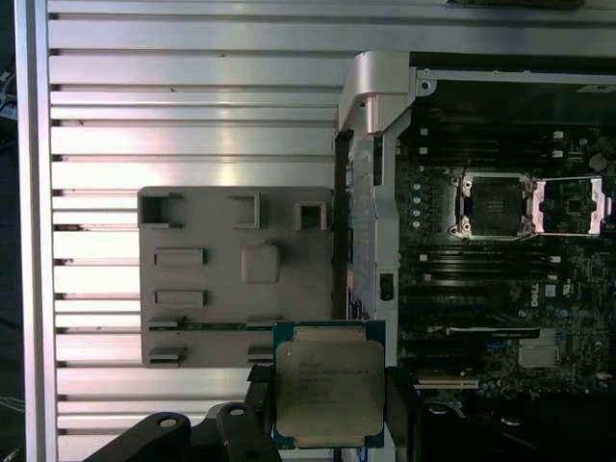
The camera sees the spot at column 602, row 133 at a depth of forty-two centimetres.
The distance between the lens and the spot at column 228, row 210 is forty-three centimetres.
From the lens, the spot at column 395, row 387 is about thirteen centimetres away.
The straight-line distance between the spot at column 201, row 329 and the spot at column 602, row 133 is fifty centimetres.
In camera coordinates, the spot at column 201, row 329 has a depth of forty-three centimetres.
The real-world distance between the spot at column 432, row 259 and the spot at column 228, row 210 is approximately twenty-three centimetres.
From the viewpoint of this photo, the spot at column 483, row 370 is forty-three centimetres away.
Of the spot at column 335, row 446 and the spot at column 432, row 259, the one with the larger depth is the spot at column 432, row 259.
